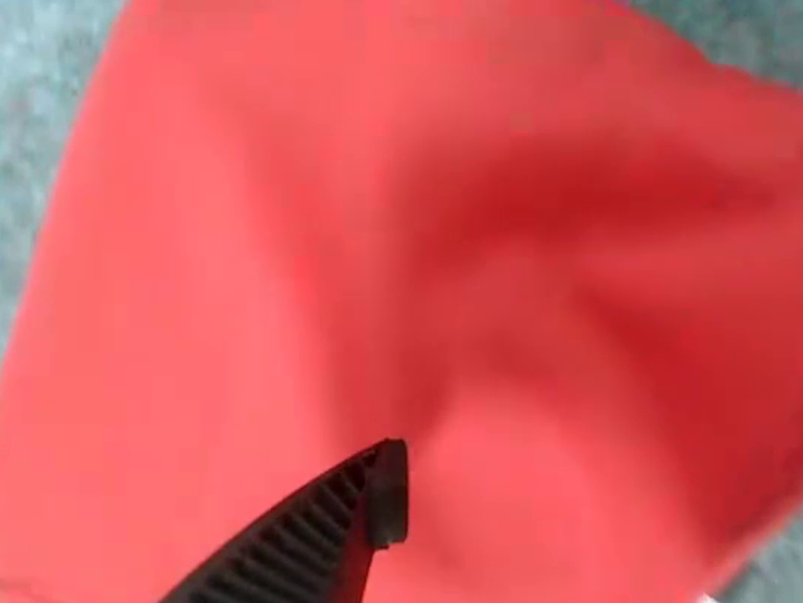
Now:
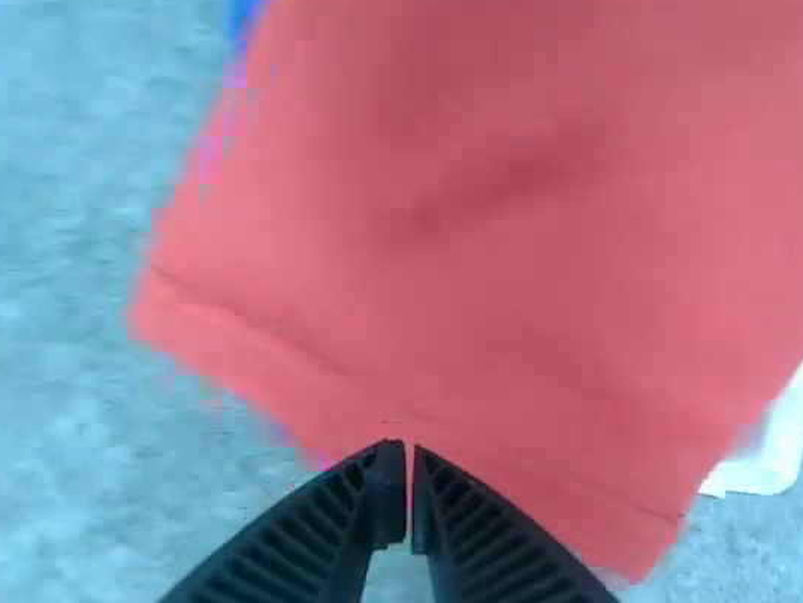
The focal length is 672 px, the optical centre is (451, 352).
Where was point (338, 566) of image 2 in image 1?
on the gripper
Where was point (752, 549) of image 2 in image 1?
out of view
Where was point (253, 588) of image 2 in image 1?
on the gripper
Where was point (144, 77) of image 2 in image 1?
out of view
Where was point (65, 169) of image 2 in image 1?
out of view
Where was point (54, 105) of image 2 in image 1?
out of view
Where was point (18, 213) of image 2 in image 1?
out of view
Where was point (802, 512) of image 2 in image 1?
out of view
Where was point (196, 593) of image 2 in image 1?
on the gripper
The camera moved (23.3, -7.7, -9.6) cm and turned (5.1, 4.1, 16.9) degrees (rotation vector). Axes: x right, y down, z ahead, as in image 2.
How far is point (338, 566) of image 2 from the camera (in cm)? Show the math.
Match in image 1: it moves with the camera, so can't triangulate
Depth ≈ 10.0 cm
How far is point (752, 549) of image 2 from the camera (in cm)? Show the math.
Match in image 1: out of view, so can't triangulate
Depth ≈ 21.2 cm
